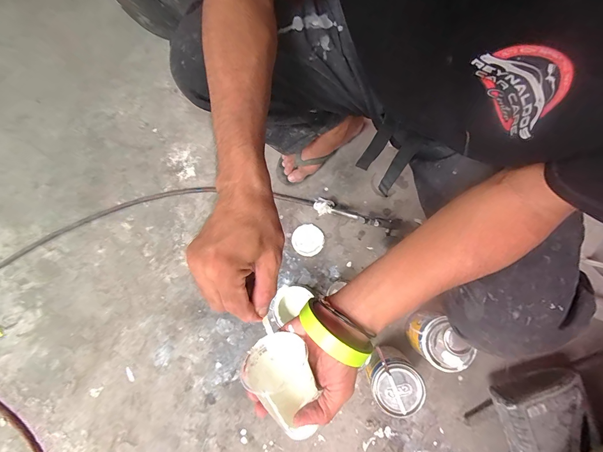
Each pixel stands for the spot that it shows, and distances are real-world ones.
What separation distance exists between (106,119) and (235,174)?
2.521 feet

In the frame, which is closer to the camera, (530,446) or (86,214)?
(530,446)

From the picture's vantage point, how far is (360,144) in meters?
0.795

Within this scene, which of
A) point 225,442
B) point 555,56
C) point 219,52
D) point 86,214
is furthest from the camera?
point 86,214

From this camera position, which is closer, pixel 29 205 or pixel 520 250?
pixel 520 250

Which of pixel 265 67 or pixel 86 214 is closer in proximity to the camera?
pixel 265 67

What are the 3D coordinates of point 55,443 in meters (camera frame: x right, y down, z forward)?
(-0.587, 0.518, 0.698)

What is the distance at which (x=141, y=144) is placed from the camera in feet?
2.728

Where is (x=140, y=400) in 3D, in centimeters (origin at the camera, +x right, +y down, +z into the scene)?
(-39.5, 42.9, 71.8)

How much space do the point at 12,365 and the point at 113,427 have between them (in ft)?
0.984

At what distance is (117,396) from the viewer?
28.37 inches

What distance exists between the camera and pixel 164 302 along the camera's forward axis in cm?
76.1

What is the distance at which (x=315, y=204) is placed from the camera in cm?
75.7

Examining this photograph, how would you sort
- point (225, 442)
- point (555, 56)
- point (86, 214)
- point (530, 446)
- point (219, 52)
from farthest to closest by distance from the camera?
point (86, 214) → point (225, 442) → point (530, 446) → point (219, 52) → point (555, 56)

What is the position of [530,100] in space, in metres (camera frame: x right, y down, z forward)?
(0.182, -0.100, 0.233)

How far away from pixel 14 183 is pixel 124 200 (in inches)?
11.97

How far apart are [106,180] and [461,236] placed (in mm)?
883

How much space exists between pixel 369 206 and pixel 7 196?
0.984 meters

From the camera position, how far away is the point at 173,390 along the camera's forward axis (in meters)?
0.720

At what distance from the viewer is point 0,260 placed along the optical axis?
30.58 inches

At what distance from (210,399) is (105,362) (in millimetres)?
281

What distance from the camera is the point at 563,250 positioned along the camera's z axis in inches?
12.40

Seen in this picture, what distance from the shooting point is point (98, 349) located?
29.15 inches
